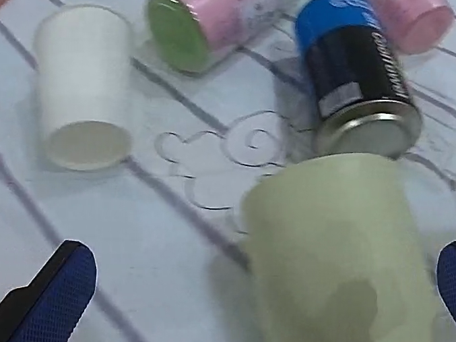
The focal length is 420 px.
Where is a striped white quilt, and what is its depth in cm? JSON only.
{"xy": [137, 288], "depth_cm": 19.3}
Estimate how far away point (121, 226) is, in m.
0.215
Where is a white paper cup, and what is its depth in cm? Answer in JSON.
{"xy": [81, 96], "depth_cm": 21.0}
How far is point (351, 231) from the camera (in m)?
0.150
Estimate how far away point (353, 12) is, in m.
0.259
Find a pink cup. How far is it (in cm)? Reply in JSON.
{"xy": [403, 5], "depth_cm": 30.4}
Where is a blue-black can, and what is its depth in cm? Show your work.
Location: (356, 72)
Edges: (311, 84), (399, 67)
Size in pixels = sqrt((399 - 311)^2 + (84 - 67)^2) = 90 px
Real size: about 5.3 cm
Depth = focal length * real size / size in pixels = 420 * 5.3 / 90 = 24.7 cm
